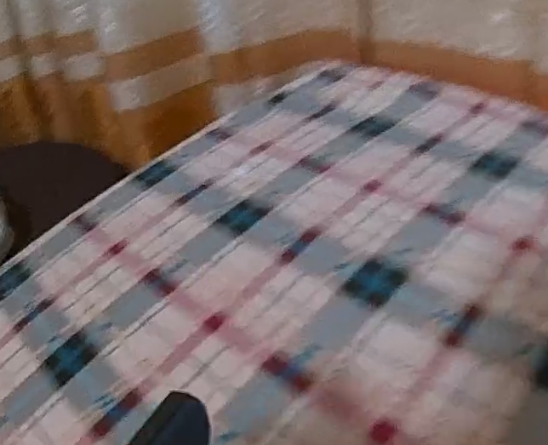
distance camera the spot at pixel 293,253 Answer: 230 millimeters
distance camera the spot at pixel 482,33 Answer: 305 millimeters
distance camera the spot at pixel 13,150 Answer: 819 millimeters
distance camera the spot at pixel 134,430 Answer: 172 millimeters
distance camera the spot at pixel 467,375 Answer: 161 millimeters
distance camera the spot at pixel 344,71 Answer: 387 millimeters
